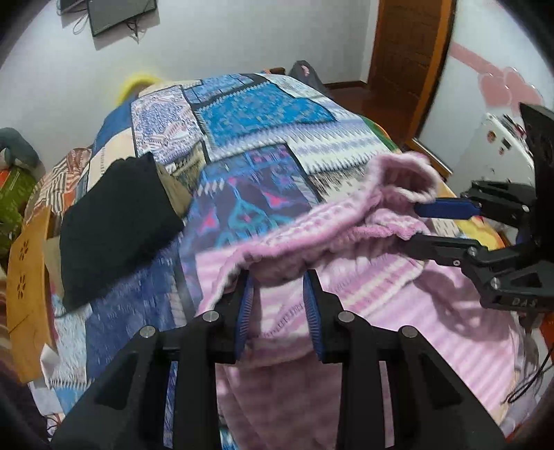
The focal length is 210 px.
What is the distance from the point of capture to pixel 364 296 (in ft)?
0.40

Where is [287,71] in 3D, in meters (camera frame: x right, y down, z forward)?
(0.083, -1.246, 1.422)

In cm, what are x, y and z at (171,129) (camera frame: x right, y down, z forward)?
(-25.3, -22.4, 42.8)

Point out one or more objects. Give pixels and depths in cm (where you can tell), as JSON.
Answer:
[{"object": "folded black garment", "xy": [117, 225], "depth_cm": 24.4}, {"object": "wooden board", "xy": [27, 277]}, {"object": "brown door", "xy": [408, 52]}, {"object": "patchwork bedspread", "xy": [259, 114], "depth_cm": 38.7}, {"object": "white appliance", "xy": [502, 148]}]

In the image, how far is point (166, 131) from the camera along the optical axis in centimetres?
42.5

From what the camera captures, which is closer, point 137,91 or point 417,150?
point 137,91

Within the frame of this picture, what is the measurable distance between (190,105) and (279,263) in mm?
542

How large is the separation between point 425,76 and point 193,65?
5.714 feet

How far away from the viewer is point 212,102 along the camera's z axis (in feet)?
1.56

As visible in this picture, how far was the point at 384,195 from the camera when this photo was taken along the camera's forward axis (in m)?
0.14

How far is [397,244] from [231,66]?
1580mm

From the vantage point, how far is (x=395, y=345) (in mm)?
63

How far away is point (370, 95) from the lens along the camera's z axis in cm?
173.1

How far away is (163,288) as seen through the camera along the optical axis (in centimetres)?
22.5

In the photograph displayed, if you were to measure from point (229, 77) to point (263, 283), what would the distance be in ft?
2.22

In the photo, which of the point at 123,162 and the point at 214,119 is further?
the point at 214,119

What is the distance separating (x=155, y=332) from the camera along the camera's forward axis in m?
0.07

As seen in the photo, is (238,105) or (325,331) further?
(238,105)
